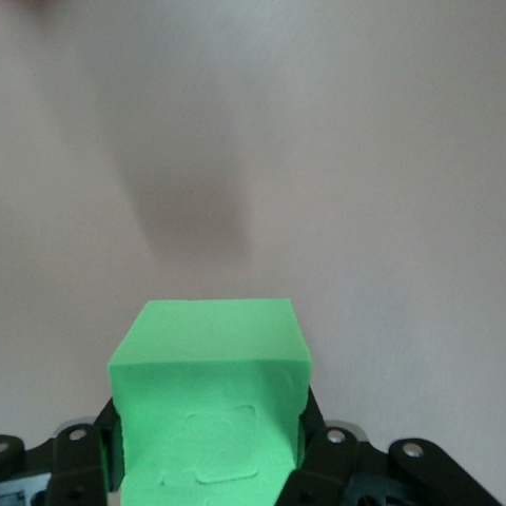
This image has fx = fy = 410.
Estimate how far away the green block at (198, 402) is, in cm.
12.7
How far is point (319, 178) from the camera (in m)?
0.26
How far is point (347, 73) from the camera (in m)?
0.24
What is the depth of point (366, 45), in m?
0.24
